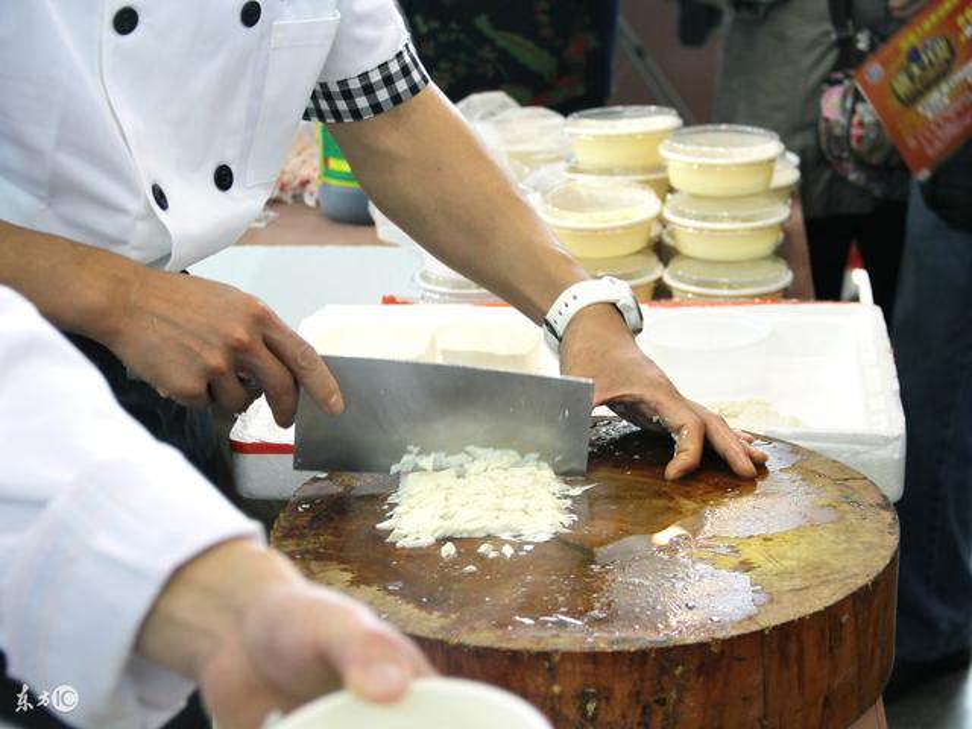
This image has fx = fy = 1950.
**Which has the larger depth value, the chopped garlic at (x=477, y=498) or the plastic container lid at (x=728, y=277)?**
Comparing how far the chopped garlic at (x=477, y=498) and the plastic container lid at (x=728, y=277) are from the camera, the farther is the plastic container lid.

**How far from the white styrofoam box at (x=792, y=377) is the chopped garlic at (x=477, y=498)? Roughly is fine.**
The white styrofoam box at (x=792, y=377) lies at a distance from the chopped garlic at (x=477, y=498) of about 0.5 meters.

**How long is the white styrofoam box at (x=792, y=377)? Roughly is fine.**
The physical length of the white styrofoam box at (x=792, y=377) comes to roughly 0.6 meters.

